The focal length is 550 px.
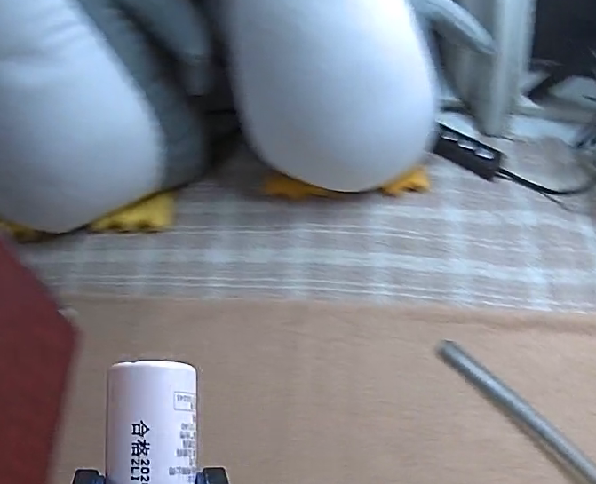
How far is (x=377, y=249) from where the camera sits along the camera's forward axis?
0.330 m

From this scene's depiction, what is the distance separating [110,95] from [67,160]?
47mm

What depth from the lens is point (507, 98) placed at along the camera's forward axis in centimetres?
37.1

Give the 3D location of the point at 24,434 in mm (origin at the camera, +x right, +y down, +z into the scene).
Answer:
(-130, 92, 228)

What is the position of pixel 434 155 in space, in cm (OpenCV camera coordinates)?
(9.8, -6.2, 37.9)

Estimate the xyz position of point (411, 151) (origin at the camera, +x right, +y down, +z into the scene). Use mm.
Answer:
(71, -56, 328)

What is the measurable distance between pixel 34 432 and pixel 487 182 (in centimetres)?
31.9

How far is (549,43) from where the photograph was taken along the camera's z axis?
35.8 cm

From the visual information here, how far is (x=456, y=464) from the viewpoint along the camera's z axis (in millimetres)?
244

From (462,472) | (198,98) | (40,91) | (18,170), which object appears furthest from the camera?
(198,98)

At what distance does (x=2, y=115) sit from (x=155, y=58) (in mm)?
97

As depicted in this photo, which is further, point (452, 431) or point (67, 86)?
point (67, 86)

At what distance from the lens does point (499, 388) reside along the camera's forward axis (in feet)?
0.871

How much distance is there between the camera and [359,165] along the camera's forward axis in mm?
324

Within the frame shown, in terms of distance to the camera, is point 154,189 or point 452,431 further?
point 154,189

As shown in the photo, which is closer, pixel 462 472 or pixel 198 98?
pixel 462 472

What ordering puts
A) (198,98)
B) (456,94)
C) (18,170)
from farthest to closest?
(456,94)
(198,98)
(18,170)

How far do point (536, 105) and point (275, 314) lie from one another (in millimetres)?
265

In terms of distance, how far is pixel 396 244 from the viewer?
33.2 centimetres

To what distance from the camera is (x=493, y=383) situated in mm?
268

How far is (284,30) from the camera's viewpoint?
0.273 m

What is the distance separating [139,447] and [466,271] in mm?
255

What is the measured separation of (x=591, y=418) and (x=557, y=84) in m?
0.252
